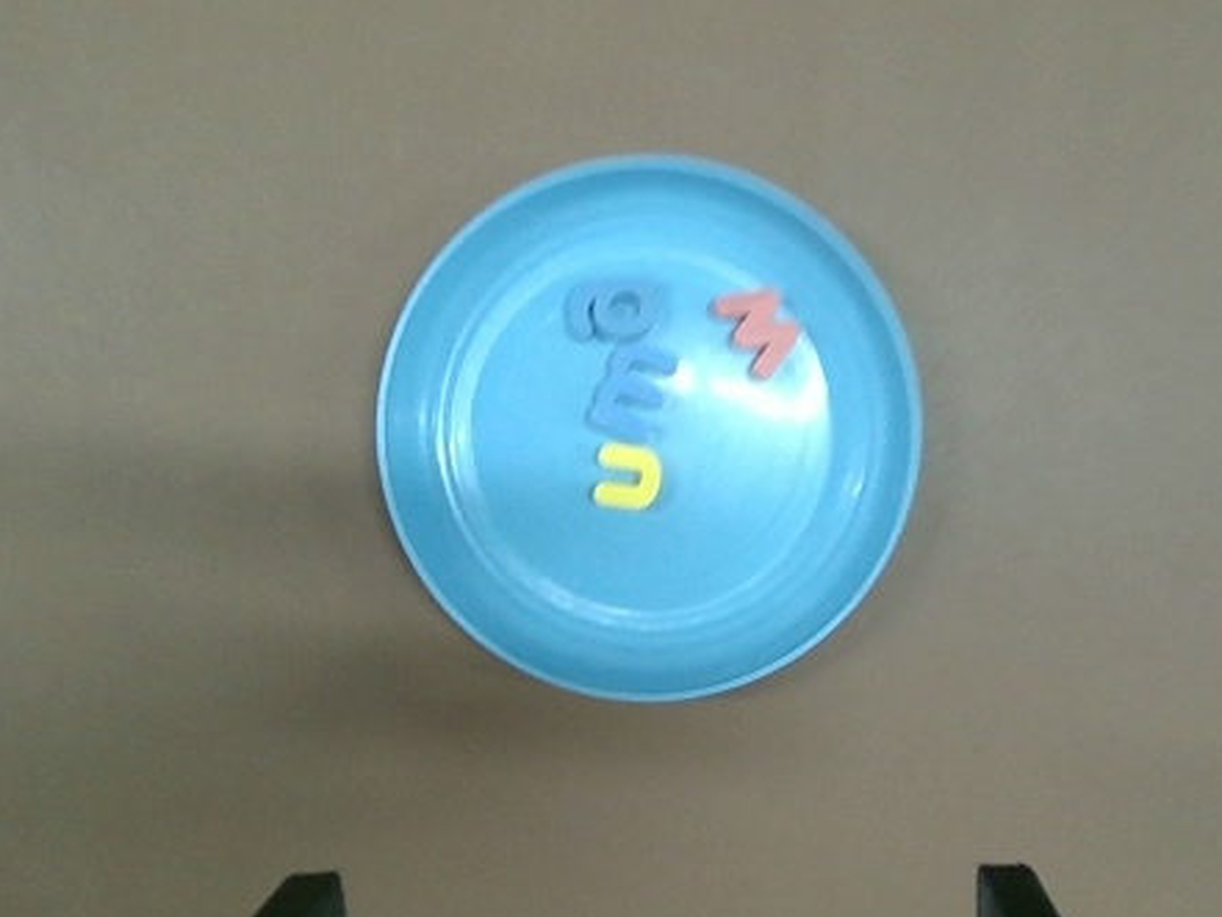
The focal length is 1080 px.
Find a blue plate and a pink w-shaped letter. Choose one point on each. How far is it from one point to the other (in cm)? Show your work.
Blue plate: at (652, 392), depth ~ 40.6 cm
Pink w-shaped letter: at (763, 333), depth ~ 40.4 cm
Difference across the image ~ 4.7 cm
Depth difference = 40.6 - 40.4 = 0.2 cm
Total distance = sqrt(difference across the image**2 + depth difference**2) = sqrt(4.7**2 + 0.2**2) = 4.7 cm
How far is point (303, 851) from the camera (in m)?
0.416
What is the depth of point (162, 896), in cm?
41.4
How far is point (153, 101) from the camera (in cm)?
40.0
